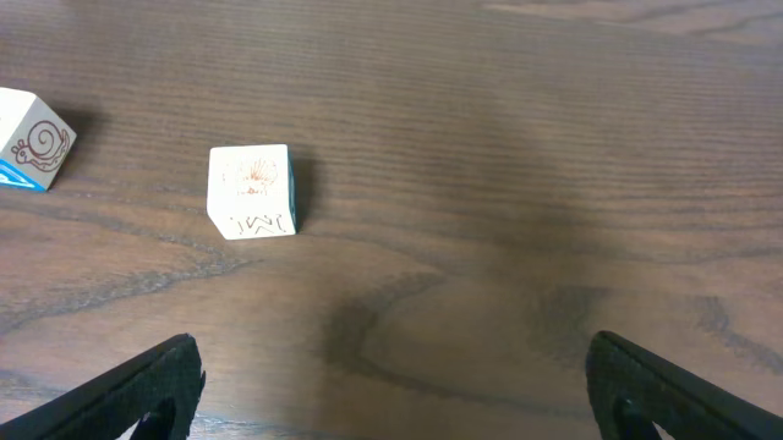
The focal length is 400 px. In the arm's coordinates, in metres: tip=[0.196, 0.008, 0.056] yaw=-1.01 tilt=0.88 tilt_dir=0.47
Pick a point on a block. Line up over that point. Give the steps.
Block: pixel (37, 136)
Going straight down, the gripper lands at: (370, 381)
Gap right in the picture ≈ -0.139 m
Gap up in the picture ≈ 0.089 m
Picture right, in the arm's axes = (cos(yaw), sin(yaw)) = (cos(-1.01), sin(-1.01)) = (0.532, -0.847)
Picture up, in the arm's axes = (-sin(yaw), cos(yaw)) = (0.847, 0.532)
Move = gap right × picture right + gap up × picture up = -0.139 × (0.532, -0.847) + 0.089 × (0.847, 0.532) = (0.001, 0.165) m
Target = tip + move = (0.196, 0.008) + (0.001, 0.165) = (0.197, 0.173) m
Length of the move = √(0.001² + 0.165²) = 0.165 m
Lined up before moving (within 0.02 m)? 0.165 ≥ 0.02, so no
